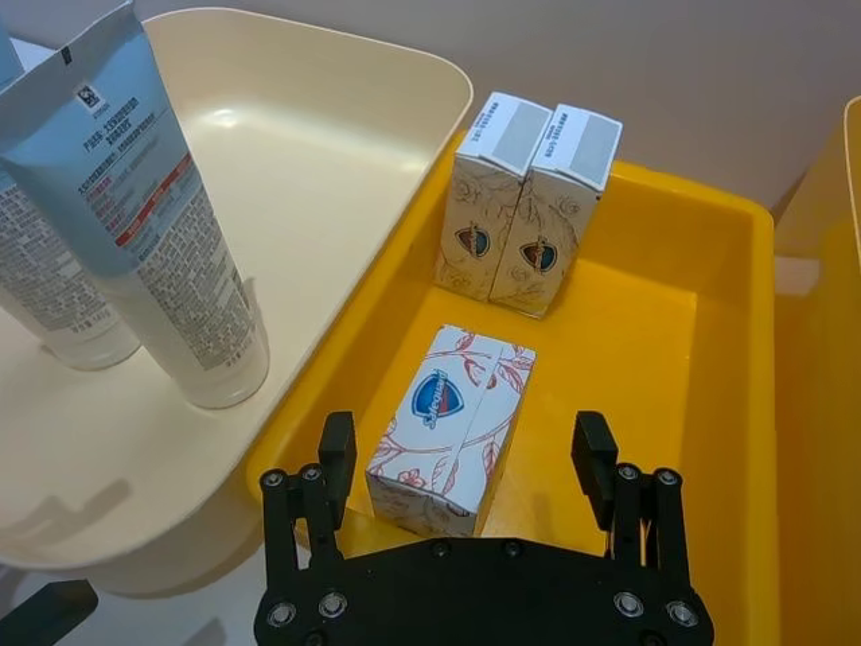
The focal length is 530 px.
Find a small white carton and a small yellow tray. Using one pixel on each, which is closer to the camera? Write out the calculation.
Small white carton: pixel (450, 424), depth ≈ 16.2 cm
Small yellow tray: pixel (673, 350), depth ≈ 30.9 cm
Depths: 16.2 < 30.9
Closer to the camera: small white carton
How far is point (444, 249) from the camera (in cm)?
29.9
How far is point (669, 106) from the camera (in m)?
0.324
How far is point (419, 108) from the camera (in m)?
0.377
